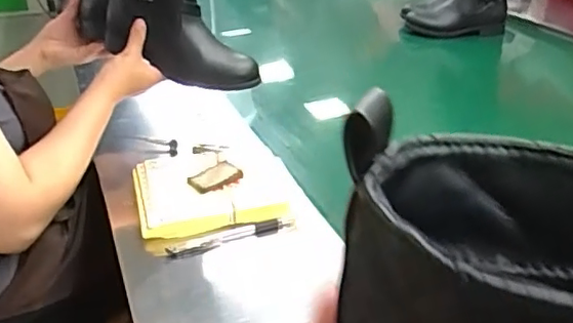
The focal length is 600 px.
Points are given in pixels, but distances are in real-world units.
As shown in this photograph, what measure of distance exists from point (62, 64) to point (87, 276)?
34.2 cm

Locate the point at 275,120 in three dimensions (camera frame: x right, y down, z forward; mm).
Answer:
(-20, -75, 1094)

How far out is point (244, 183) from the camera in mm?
758

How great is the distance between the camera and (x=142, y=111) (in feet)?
3.030

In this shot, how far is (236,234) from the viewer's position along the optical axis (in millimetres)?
701

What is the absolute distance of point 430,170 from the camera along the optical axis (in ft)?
0.473

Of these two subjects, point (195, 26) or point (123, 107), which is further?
point (123, 107)

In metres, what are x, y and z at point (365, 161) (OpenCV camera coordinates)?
(0.017, 0.000, 0.128)

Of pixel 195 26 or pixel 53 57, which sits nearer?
pixel 195 26

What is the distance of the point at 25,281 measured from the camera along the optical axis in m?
0.778

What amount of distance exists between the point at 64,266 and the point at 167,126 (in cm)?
24.8

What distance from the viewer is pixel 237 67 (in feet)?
2.891

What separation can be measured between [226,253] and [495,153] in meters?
0.567

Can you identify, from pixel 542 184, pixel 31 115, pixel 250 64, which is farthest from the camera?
pixel 250 64

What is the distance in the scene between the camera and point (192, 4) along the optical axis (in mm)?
856

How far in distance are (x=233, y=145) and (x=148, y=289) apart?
1.043ft

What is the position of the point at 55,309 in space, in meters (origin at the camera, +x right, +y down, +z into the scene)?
(-0.346, 0.222, 0.905)

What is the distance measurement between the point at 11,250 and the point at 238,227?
0.262 meters

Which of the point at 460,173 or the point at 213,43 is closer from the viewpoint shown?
the point at 460,173

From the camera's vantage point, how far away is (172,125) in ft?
2.982

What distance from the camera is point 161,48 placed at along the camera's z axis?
873mm

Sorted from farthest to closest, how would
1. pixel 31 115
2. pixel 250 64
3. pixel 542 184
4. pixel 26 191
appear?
pixel 250 64
pixel 31 115
pixel 26 191
pixel 542 184

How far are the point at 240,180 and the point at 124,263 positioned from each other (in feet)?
0.558
